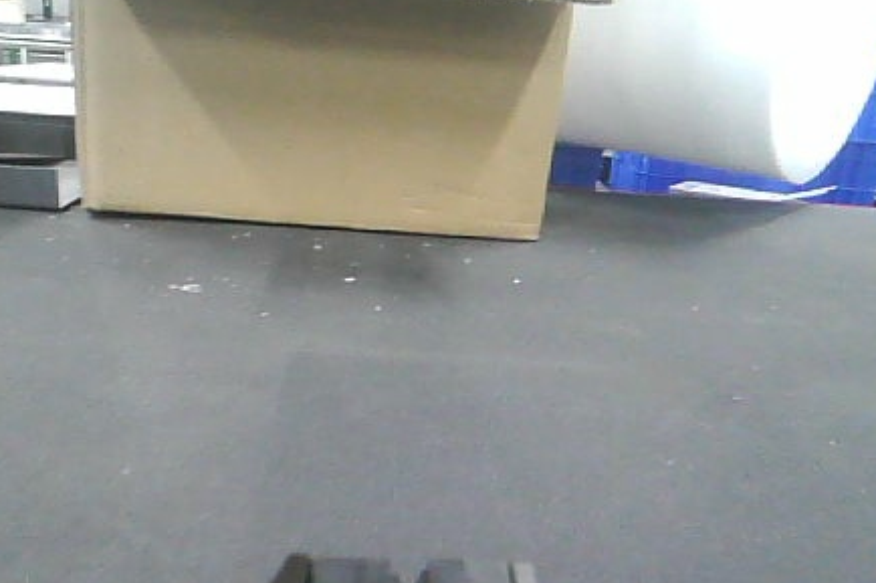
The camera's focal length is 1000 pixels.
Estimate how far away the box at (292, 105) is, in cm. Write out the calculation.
Actual size: about 42.7 cm
Edges: (79, 105), (560, 105)
Size in the image = 560 - 79 = 481 px
Distance from the camera = focal length * actual size / size in the image = 1000 * 42.7 / 481 = 88.8 cm
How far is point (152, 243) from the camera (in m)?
0.844
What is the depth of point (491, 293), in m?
0.782
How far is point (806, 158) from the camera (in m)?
1.132
